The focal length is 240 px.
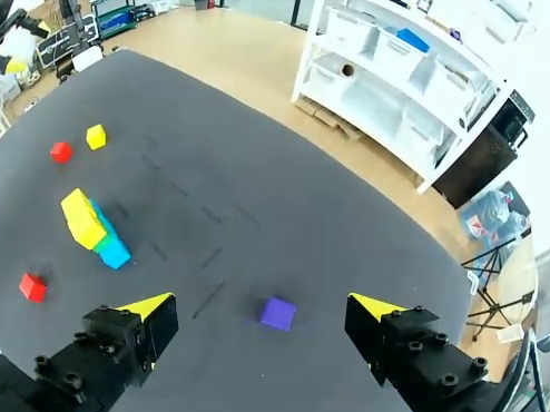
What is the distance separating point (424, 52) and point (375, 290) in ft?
4.130

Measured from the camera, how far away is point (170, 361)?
0.208 metres

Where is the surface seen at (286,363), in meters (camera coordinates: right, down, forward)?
(0.014, 0.182, 0.229)

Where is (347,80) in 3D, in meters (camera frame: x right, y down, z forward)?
(0.457, -0.787, 1.277)

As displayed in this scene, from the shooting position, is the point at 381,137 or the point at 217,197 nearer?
the point at 217,197

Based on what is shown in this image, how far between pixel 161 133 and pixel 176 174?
0.343ft

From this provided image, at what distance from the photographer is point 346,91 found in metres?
1.504

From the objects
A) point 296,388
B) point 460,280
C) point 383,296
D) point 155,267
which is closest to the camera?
point 296,388

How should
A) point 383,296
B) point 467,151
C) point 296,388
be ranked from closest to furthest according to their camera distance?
point 296,388, point 383,296, point 467,151

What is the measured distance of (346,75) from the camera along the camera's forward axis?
117.0cm

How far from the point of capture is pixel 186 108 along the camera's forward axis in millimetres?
409

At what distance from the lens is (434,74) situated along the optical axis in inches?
34.09

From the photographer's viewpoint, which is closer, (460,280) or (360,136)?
(460,280)

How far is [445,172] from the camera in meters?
1.268

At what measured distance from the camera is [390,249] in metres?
0.323

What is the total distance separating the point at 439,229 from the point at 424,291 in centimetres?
126.5

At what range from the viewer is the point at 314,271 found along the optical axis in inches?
11.49

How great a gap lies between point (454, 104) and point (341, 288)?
1.258 metres

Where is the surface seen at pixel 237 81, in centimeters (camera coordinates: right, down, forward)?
(-28.9, -98.4, 166.3)

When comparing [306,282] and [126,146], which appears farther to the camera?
[126,146]

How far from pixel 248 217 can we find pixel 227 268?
0.076m

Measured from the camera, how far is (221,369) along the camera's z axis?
215 mm

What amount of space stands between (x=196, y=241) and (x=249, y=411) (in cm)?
22.5
